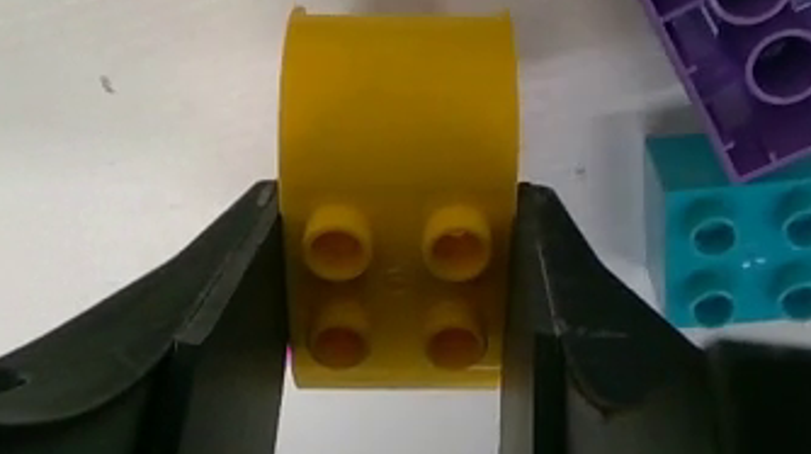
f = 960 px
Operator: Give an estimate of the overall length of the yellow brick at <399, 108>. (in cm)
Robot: Approximately 5.3cm.
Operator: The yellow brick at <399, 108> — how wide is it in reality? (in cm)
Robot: Approximately 3.2cm.
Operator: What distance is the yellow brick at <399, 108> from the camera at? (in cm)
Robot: Approximately 12.7cm.
